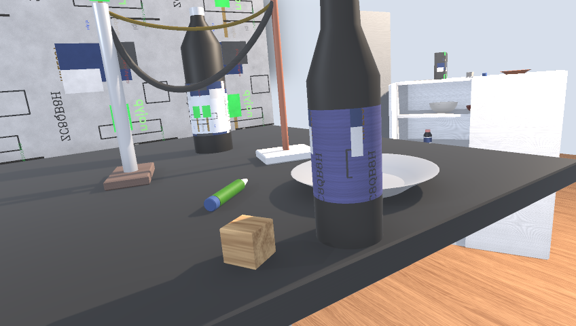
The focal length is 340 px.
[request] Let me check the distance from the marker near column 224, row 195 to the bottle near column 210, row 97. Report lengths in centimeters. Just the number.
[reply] 38.5
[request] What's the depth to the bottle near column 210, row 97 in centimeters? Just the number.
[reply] 74.3
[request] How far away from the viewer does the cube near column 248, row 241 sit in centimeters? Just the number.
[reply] 26.0
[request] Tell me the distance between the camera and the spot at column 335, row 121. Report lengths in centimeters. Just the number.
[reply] 26.2
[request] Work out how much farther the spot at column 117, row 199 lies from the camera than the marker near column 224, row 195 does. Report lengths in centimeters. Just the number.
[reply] 6.3
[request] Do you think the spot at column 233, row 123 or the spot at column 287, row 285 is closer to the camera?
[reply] spot at column 287, row 285
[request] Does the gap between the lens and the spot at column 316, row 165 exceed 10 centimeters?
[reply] Yes.
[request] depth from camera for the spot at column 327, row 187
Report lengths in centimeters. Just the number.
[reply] 27.9
